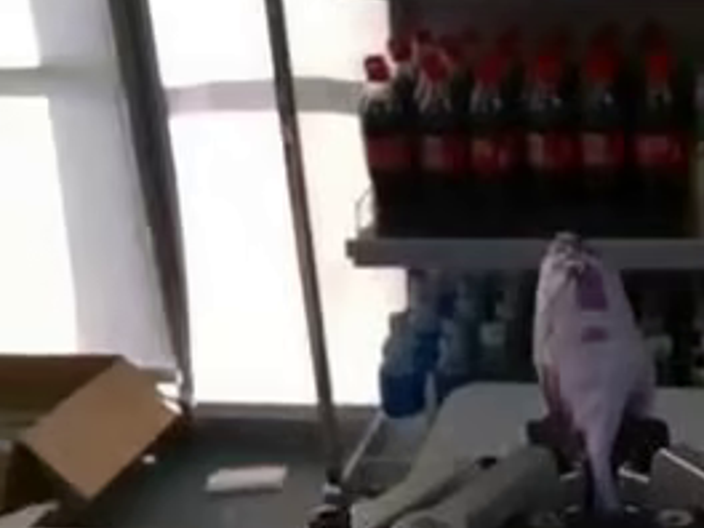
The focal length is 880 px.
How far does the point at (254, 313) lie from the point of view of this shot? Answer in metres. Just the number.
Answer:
2.044
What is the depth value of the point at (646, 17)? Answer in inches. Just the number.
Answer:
50.4
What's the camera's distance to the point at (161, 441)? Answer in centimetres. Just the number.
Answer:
216.3
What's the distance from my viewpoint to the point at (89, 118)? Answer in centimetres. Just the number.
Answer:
197.5
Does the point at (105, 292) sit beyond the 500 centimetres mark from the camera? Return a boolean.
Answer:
False
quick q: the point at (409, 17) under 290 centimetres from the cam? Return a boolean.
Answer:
True
